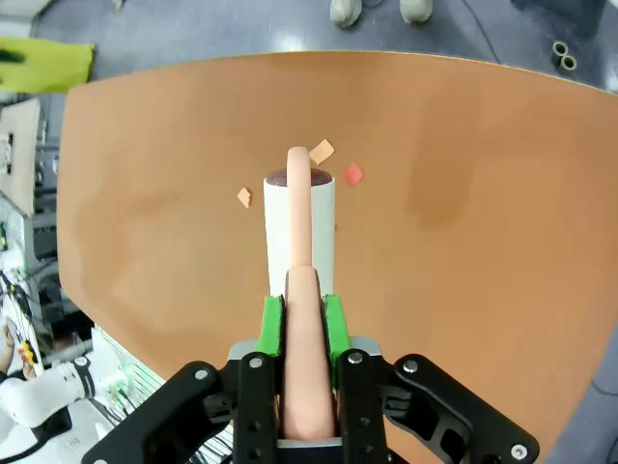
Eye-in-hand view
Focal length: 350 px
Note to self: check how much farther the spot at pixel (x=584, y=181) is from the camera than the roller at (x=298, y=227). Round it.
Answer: My estimate is 0.08 meters.
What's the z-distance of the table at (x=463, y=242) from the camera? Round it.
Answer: About 0.33 meters.
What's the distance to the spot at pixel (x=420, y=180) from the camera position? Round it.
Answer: Approximately 0.35 meters.
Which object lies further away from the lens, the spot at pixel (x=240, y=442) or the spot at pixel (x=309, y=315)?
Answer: The spot at pixel (x=309, y=315), I'd say.
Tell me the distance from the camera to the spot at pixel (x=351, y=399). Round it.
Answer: 0.10 meters, roughly.
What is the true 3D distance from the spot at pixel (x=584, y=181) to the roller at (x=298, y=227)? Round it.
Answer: Estimated: 0.29 meters.
